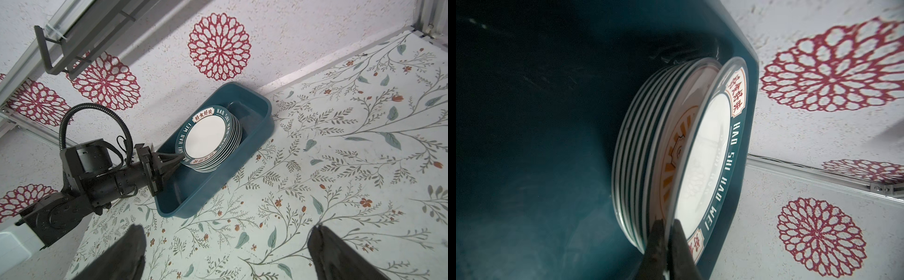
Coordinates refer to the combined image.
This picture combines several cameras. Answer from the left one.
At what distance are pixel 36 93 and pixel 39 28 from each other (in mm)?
286

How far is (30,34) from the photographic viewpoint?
460mm

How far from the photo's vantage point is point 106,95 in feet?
1.955

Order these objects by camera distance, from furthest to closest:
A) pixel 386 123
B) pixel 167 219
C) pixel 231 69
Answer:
pixel 231 69, pixel 167 219, pixel 386 123

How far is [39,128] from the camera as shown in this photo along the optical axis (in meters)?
0.695

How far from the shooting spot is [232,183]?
421mm

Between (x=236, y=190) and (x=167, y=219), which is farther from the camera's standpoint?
(x=167, y=219)

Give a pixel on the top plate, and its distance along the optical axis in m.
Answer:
(204, 136), 0.489 m

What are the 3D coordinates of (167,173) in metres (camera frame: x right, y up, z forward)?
(-0.136, -0.076, 0.430)

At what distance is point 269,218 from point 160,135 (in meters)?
0.553

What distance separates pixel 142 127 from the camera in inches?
27.40

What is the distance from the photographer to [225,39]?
0.456 metres

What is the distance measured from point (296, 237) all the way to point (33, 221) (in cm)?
41.5

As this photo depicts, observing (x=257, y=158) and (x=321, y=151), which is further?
(x=257, y=158)

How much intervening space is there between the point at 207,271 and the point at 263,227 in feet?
0.448

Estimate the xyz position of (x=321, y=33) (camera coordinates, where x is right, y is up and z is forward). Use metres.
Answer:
(0.252, 0.258, 0.433)

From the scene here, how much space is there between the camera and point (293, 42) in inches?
17.92

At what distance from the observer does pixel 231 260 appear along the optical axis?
1.078ft
